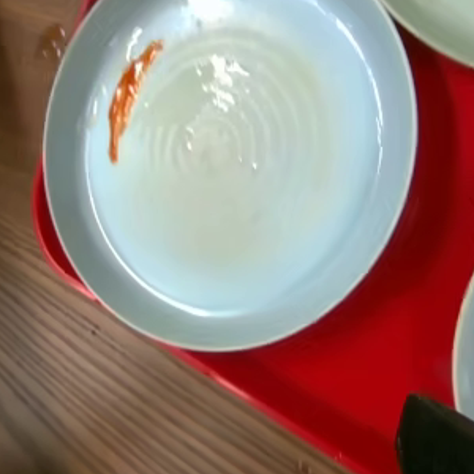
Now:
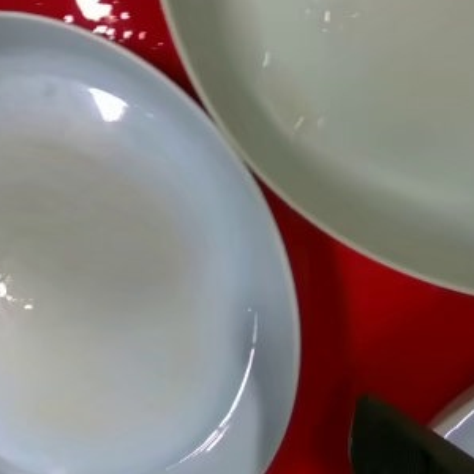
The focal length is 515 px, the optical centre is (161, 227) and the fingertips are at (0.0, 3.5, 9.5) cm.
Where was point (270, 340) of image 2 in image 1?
[389, 166]
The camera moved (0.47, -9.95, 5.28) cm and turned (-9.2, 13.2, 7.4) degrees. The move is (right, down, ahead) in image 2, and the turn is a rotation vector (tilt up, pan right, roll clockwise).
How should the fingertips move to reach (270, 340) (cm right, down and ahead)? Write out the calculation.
Match in image 1: (389, 166)
Lens distortion: small
Without the rotation = (389, 166) rotated by (9.2, -13.2, -7.4) degrees = (249, 66)
Disparity in y = 66 − 340 = -274 px
Pixels from centre = 66 − 227 = -161 px
Depth = (focal length × move down − pixels from centre × move ahead) ÷ disparity = (515 × (-9.95) − (-161) × 5.28) ÷ (-274) = (-5124.25 − (-850.08)) ÷ (-274) = -4274.17 ÷ (-274) = 15.6 cm
Right of the camera = (x − centre x) × depth ÷ focal length = (270 − 161) × 15.6 ÷ 515 = 3.3 cm
Down from the camera = (y − centre y) × depth ÷ focal length = (340 − 227) × 15.6 ÷ 515 = 3.4 cm
Offset = (right, down, depth) − fingertips = (3.3, 3.4, 15.6) − (0.0, 3.5, 9.5) = (3.3, -0.1, 6.1) cm
Between the fingers? no
